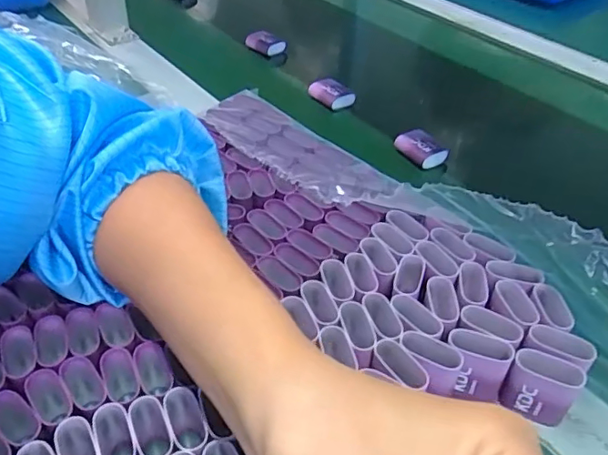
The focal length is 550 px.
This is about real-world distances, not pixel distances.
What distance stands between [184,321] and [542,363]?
19.4cm

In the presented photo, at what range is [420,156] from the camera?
1.645 feet

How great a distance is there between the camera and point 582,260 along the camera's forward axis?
0.31m

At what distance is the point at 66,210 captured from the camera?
0.919 feet

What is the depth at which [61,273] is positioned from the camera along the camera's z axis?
0.923 feet

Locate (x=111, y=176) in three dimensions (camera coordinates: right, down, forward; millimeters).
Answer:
(-99, -27, 285)

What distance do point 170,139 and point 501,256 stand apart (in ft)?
0.71

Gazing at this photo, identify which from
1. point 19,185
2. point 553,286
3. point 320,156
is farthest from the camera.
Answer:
point 320,156

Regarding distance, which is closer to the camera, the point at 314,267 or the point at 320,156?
the point at 314,267

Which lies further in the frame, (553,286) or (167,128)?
(553,286)

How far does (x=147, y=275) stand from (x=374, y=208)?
18.4 centimetres

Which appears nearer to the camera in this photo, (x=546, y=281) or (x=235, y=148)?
(x=546, y=281)

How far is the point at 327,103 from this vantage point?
1.936ft

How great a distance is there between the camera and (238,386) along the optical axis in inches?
7.25

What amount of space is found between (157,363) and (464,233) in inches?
8.27

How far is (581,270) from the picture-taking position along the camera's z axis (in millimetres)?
311

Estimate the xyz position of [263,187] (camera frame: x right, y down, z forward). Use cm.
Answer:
(-2.9, -2.9, 40.1)

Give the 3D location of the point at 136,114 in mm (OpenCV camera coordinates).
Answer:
(-93, -63, 305)

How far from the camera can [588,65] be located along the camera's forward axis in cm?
69.3

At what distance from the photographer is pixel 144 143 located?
0.29 meters

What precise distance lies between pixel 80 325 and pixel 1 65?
0.466 feet

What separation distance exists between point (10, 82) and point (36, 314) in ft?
0.41

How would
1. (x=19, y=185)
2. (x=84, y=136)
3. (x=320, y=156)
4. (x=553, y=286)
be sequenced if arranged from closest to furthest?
(x=19, y=185) → (x=84, y=136) → (x=553, y=286) → (x=320, y=156)
